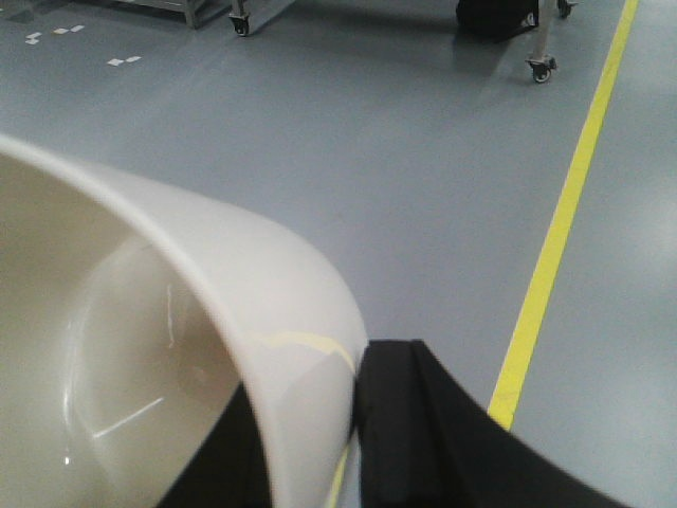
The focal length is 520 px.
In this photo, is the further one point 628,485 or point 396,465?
point 628,485

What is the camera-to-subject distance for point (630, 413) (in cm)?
110.2

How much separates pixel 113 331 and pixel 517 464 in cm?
13.0

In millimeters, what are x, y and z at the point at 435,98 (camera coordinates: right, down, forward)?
(399, -527, 2020)

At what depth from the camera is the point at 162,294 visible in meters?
0.161

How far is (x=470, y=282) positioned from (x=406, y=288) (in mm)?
169

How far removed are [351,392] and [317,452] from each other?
0.059ft

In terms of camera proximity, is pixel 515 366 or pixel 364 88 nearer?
pixel 515 366

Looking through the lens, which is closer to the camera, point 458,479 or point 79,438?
point 458,479

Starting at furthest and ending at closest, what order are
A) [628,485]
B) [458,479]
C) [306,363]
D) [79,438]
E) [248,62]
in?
[248,62] > [628,485] > [79,438] > [306,363] > [458,479]

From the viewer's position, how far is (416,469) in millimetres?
80

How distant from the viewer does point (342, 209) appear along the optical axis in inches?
63.48

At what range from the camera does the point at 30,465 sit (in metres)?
0.155

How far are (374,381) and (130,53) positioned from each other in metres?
2.738

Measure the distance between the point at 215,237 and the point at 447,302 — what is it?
1.287 metres

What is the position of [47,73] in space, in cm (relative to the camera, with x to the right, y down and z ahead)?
(-131.0, -74.2, 242.1)

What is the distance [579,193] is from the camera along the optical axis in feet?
5.215

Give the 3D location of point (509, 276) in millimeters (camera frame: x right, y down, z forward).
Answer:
(469, 112, 1380)

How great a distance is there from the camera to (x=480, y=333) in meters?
1.262

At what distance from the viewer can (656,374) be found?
116.0cm

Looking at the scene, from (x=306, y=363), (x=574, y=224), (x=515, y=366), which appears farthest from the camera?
(x=574, y=224)

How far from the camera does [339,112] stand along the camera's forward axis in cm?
200.6

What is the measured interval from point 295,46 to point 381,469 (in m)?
2.533
